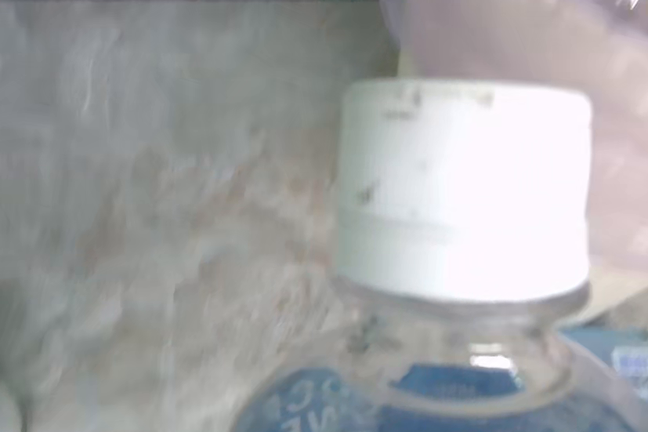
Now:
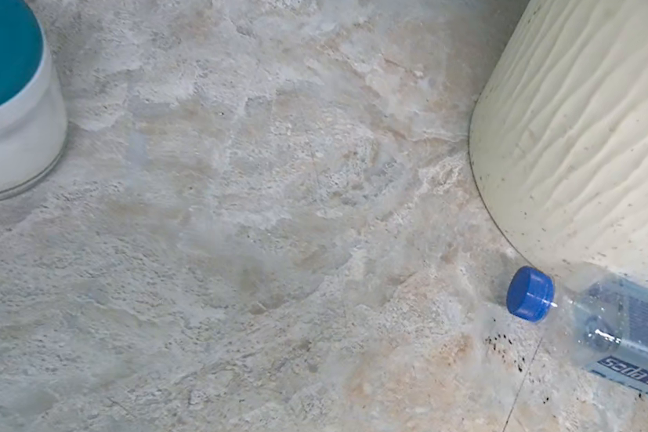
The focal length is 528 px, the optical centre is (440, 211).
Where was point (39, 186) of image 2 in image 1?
out of view
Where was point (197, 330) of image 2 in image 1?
out of view
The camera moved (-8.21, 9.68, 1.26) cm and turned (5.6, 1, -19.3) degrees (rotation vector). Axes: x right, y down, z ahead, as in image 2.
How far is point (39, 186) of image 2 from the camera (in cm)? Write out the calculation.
Same point in image 1: out of view, so can't triangulate
Depth by eye ~ 29.7 cm
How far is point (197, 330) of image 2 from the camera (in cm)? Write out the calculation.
Same point in image 1: out of view, so can't triangulate
Depth by eye ~ 29.5 cm
